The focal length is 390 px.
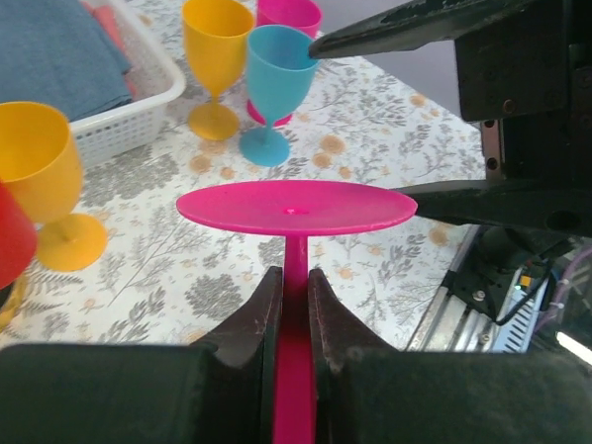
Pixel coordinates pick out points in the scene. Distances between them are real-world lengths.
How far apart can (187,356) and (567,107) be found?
0.165 metres

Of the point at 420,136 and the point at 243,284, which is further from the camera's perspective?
the point at 420,136

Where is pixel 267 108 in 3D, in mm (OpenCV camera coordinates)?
(-34, -139, 473)

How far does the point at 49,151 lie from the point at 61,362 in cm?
38.3

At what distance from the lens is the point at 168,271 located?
441 millimetres

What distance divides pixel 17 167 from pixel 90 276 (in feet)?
0.439

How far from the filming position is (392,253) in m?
0.517

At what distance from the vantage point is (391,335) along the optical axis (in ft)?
1.488

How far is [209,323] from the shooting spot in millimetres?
419

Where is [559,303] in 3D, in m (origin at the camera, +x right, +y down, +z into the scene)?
(0.364, 0.112, 0.519)

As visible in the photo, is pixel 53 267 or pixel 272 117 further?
pixel 272 117

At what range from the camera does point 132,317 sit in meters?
0.406

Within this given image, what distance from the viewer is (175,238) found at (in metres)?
0.465

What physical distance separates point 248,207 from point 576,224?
0.110 meters

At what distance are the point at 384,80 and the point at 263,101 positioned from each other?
0.355 meters

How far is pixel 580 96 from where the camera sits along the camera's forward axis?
0.136 meters

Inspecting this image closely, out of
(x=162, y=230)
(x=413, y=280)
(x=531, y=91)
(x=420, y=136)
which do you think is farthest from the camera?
(x=420, y=136)

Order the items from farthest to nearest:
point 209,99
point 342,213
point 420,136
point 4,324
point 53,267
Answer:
point 420,136 > point 209,99 > point 53,267 > point 4,324 > point 342,213

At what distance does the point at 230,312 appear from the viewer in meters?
0.430

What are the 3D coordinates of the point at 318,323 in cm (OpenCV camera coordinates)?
(0.5, 2.4, 9.0)

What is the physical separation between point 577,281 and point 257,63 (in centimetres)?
52.9

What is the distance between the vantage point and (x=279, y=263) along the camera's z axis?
0.475 metres

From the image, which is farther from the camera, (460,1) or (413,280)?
(413,280)
